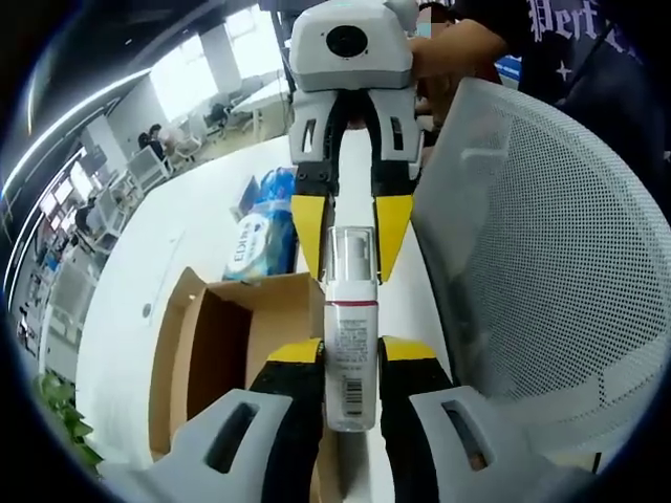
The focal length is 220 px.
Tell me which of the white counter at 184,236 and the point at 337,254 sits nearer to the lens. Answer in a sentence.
Of the white counter at 184,236 and the point at 337,254, the shallower in depth is the point at 337,254.
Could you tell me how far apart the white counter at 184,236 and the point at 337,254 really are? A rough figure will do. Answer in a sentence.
The real-world distance between the white counter at 184,236 and the point at 337,254 is approximately 571 mm.
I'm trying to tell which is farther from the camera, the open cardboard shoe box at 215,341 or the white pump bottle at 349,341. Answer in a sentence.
Given the open cardboard shoe box at 215,341 and the white pump bottle at 349,341, the farther one from the lens is the open cardboard shoe box.
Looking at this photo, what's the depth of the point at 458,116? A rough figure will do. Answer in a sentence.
The point at 458,116 lies at roughly 243 mm from the camera.
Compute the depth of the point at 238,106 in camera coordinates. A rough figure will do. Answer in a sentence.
The distance from the camera to the point at 238,106 is 1799 mm.
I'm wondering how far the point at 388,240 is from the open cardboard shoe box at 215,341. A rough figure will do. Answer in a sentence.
distance from the open cardboard shoe box at 215,341 to the point at 388,240 is roughly 262 mm
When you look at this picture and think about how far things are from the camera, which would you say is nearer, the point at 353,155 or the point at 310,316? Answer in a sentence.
The point at 353,155 and the point at 310,316 differ in depth, and the closer of them is the point at 310,316.
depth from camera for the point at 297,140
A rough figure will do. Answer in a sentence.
The distance between the lens and the point at 297,140 is 129 mm.
